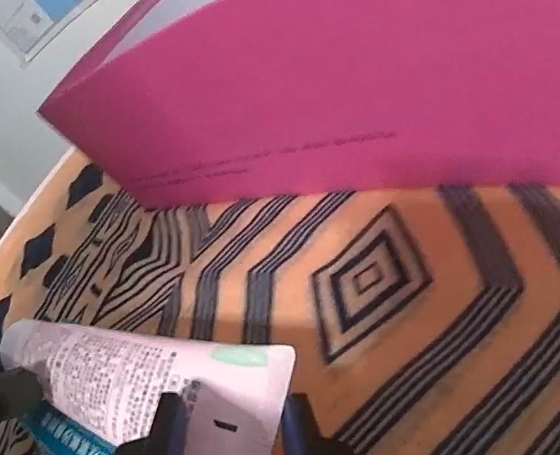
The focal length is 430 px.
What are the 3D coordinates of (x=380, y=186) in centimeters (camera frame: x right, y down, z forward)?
(4.5, -1.9, 19.3)

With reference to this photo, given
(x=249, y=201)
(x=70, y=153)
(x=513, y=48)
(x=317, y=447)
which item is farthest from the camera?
(x=70, y=153)

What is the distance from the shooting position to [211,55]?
0.526 feet

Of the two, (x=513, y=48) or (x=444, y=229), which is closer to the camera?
(x=513, y=48)

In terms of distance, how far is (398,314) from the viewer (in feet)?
0.48

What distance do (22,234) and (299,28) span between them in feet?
1.35

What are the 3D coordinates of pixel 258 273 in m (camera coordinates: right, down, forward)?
(-0.010, 0.021, 0.196)

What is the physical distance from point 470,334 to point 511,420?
32 mm

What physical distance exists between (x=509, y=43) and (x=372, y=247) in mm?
96

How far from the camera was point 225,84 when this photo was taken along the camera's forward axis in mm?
171

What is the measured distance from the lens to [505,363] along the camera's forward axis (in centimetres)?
11.5

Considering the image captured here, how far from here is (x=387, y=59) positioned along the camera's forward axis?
137 millimetres

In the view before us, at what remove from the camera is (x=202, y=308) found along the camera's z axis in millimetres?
199

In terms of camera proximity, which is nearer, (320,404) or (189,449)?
(189,449)

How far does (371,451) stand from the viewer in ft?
0.39

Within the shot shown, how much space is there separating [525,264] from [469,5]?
0.09m

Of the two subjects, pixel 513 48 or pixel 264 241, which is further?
pixel 264 241

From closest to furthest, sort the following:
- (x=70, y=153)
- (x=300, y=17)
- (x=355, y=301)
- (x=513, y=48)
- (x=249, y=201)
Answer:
(x=513, y=48) → (x=300, y=17) → (x=355, y=301) → (x=249, y=201) → (x=70, y=153)

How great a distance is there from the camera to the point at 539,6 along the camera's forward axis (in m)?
0.10

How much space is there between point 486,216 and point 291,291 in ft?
0.28

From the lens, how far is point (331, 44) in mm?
139

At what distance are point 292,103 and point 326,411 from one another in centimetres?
11.7

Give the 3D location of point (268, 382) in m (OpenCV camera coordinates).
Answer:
(-0.003, 0.044, 0.119)
